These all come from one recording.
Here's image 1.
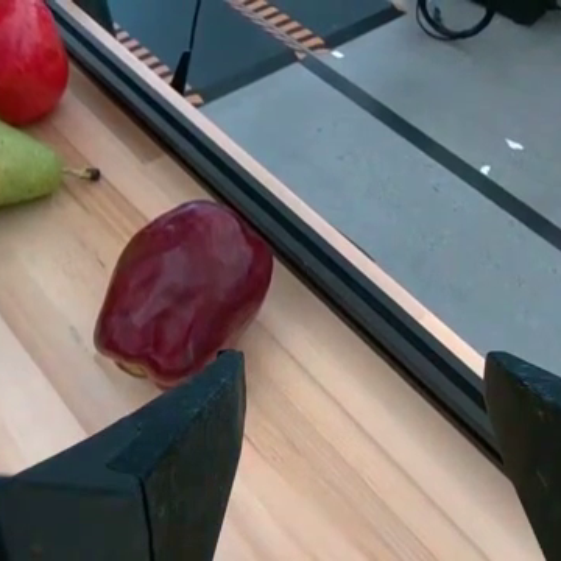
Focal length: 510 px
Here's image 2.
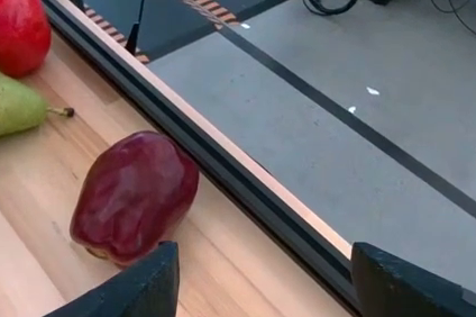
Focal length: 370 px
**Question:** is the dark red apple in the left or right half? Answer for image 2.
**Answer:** left

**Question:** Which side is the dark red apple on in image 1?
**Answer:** left

